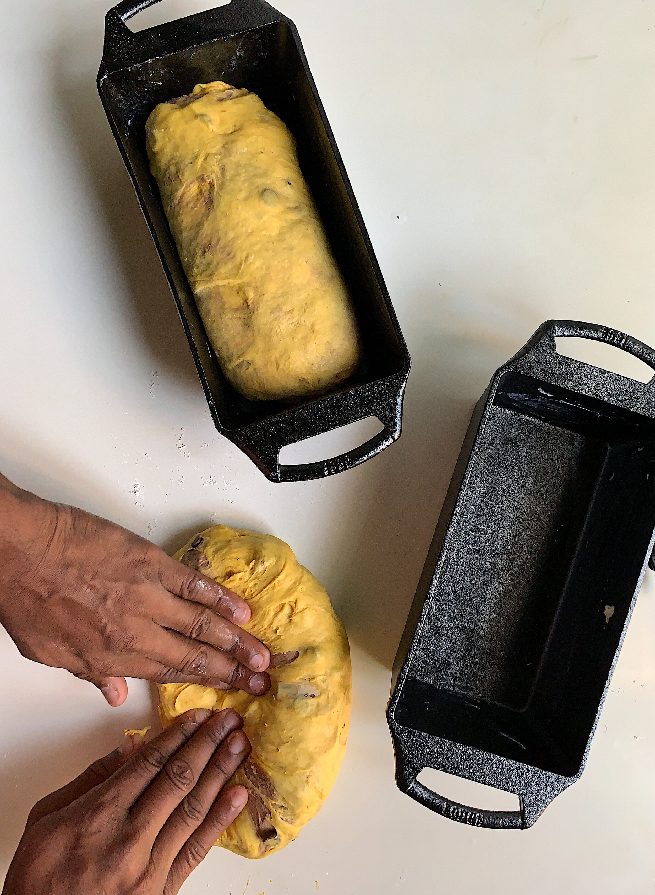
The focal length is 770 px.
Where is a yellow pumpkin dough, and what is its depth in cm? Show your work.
Position in the image: (293, 692)
Endpoints: (261, 536), (291, 840)
Span in pixels = √((291 - 261)² + (840 - 536)²) = 305 px
True span ≈ 20.2 cm
Depth = focal length · true span / span in pixels = 770 · 20.2 / 305 = 51.0 cm
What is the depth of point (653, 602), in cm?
55.7
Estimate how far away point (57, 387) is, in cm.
56.4
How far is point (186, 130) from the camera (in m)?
0.49
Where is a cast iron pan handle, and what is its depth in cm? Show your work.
Position in the image: (465, 811)
Endpoints: (407, 793), (523, 827)
Span in pixels = √((523 - 407)² + (827 - 793)²) = 121 px
True span ≈ 7.3 cm
Depth = focal length · true span / span in pixels = 770 · 7.3 / 121 = 46.5 cm
